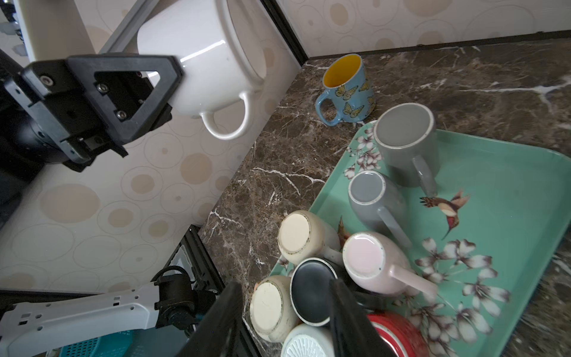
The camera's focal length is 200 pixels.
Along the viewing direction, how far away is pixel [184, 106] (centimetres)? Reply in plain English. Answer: Pixel [184, 106] lies at roughly 18.2 cm from the camera.
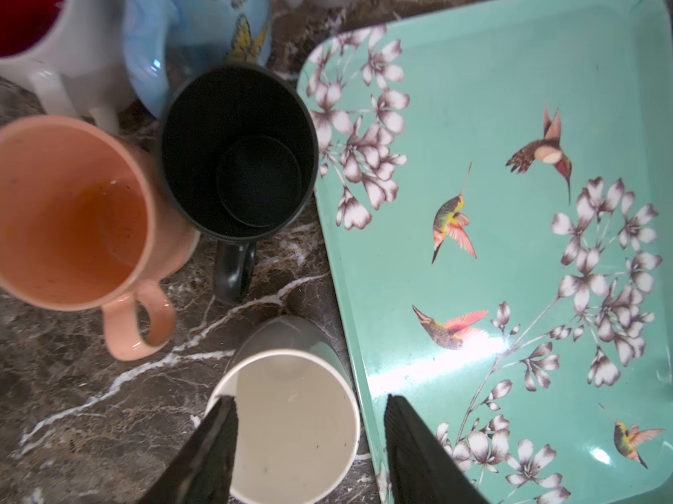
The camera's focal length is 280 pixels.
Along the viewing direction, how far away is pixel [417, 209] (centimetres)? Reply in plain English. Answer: Pixel [417, 209] lies at roughly 24.5 cm from the camera.
